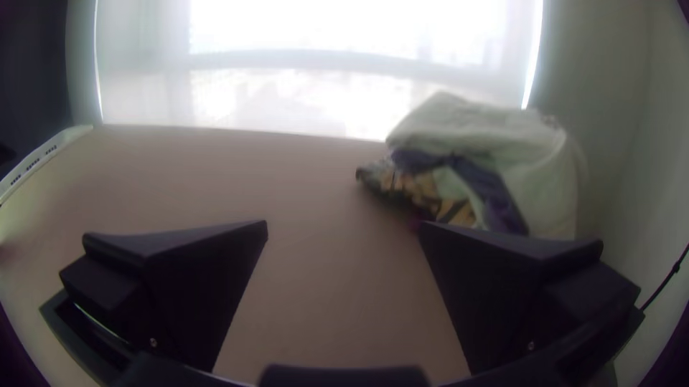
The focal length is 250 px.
<question>What's the depth of the spot at (x=216, y=223) in this frame?</question>
<answer>27.4 centimeters</answer>
<question>the depth at the spot at (x=446, y=362)?</question>
<answer>17.3 centimeters</answer>
<question>How far off is the spot at (x=336, y=223) from whoever took this picture?</question>
<answer>31.6 centimeters</answer>
<question>how far apart the spot at (x=466, y=345) and the spot at (x=278, y=63)</question>
<answer>77.9 centimeters</answer>
